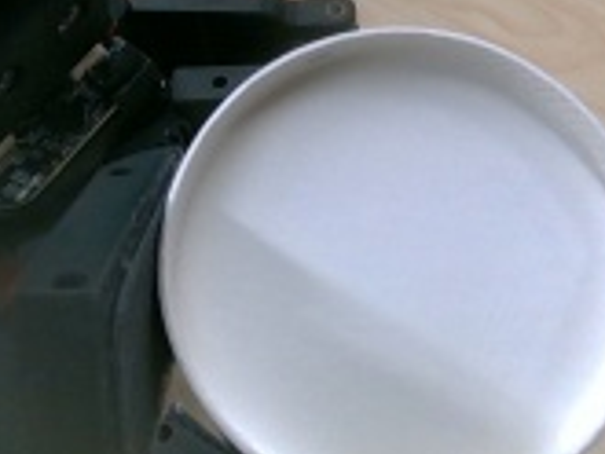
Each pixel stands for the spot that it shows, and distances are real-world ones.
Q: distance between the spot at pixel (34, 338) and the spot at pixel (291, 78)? 0.038 m
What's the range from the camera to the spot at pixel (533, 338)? 0.081 m
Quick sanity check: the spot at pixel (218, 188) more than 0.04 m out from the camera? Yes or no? yes
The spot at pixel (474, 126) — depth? 0.087 m
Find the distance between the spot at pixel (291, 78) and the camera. 0.088 m
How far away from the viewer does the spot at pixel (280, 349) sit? 0.081 m
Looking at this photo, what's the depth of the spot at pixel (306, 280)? 0.083 m
